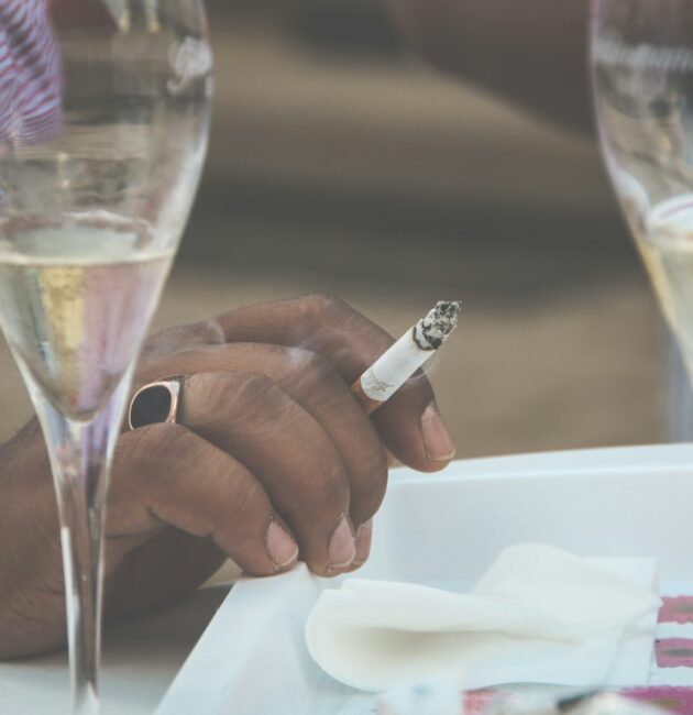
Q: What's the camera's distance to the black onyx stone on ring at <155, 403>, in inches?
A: 24.6 in
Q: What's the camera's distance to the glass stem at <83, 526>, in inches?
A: 20.4 in
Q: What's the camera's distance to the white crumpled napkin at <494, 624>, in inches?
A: 22.8 in
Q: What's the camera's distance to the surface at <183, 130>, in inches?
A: 19.5 in
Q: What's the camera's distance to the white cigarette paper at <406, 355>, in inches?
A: 23.8 in
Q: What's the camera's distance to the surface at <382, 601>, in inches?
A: 23.0 in
